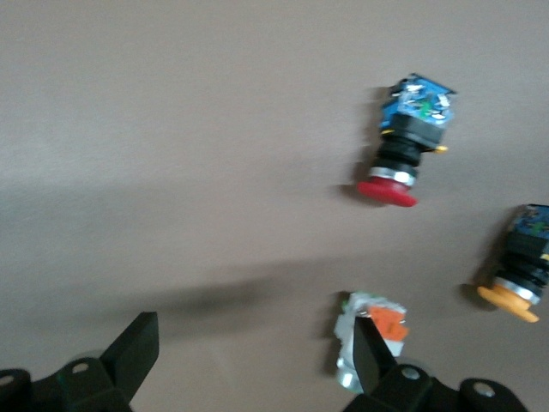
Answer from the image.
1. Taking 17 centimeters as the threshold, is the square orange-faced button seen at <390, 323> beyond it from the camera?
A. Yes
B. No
A
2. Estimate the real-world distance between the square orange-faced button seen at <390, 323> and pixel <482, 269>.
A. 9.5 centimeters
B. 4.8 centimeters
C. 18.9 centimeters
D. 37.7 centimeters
A
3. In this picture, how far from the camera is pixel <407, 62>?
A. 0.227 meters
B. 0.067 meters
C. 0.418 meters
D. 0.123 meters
A
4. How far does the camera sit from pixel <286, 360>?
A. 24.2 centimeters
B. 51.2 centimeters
A
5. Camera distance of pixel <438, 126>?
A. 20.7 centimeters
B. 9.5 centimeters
A
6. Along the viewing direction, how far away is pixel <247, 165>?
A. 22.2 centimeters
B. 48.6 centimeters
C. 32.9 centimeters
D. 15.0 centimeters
A
